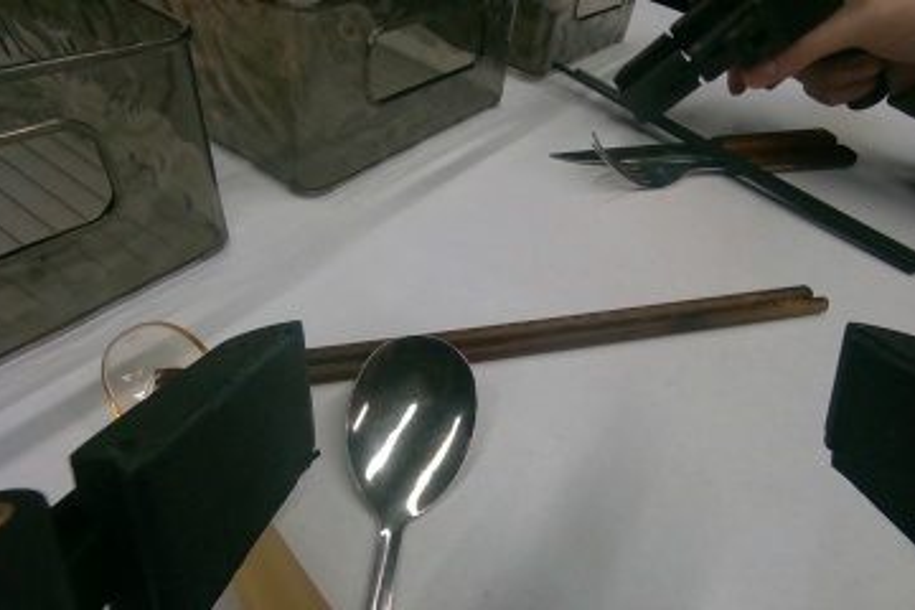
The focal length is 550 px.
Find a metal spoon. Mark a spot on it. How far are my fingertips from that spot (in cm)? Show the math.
Where the fingertips would meet: at (565, 341), depth: about 11.4 cm
Metal spoon: at (415, 397), depth: about 15.6 cm
Forward = object depth - fingertip depth = 15.6 - 11.4 = 4.2 cm
Right of the fingertips: about -3.9 cm
Down from the fingertips: about 1.9 cm
Straight-line distance = sqrt(forward^2 + right^2 + down^2) = sqrt(4.2^2 + (-3.9)^2 + 1.9^2) = 6.0 cm
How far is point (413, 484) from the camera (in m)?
0.149
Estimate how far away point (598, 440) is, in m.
0.176
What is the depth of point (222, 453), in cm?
6.4
